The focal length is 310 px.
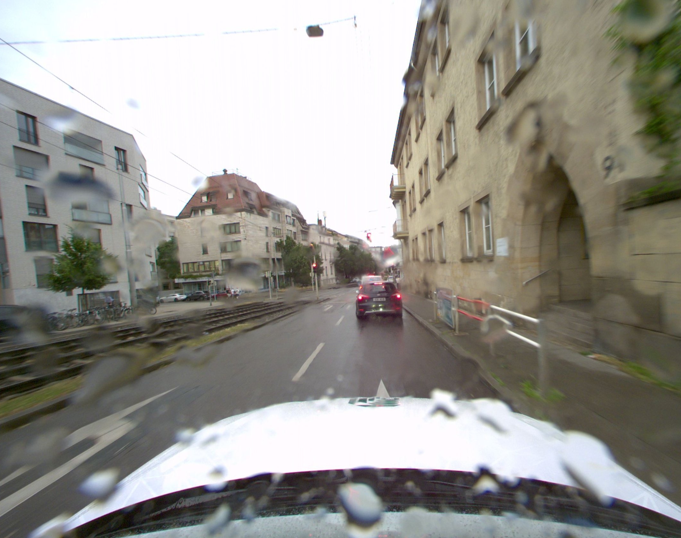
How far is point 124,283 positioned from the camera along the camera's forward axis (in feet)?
112

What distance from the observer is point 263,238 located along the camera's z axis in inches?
2478

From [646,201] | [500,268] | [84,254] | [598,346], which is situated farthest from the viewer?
[84,254]

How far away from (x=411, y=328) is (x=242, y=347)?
4.64 metres

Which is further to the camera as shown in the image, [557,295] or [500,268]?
[500,268]

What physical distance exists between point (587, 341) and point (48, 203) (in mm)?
37464

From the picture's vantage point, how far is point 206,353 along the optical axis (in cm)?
727

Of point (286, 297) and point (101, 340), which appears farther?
point (286, 297)

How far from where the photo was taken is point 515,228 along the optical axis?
696 centimetres

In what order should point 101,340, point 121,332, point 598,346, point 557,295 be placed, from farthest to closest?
point 121,332
point 101,340
point 557,295
point 598,346

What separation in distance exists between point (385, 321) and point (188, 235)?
58238 mm

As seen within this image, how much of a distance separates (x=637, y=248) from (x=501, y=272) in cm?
423

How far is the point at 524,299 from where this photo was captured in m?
7.01

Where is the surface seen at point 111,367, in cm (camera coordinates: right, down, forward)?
(-426, 183, 622)

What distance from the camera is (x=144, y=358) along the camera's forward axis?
22.0 ft

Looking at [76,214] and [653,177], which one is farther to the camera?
[76,214]

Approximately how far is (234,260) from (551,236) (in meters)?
62.3

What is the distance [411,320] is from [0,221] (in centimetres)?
3182

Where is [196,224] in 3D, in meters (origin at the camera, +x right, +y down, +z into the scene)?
(-25.95, -7.86, 59.71)

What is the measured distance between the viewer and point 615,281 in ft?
13.2

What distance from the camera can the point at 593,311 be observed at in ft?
14.7

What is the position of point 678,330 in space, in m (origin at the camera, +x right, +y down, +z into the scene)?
(3.86, 0.68, 3.15)

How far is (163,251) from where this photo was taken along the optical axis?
261 feet
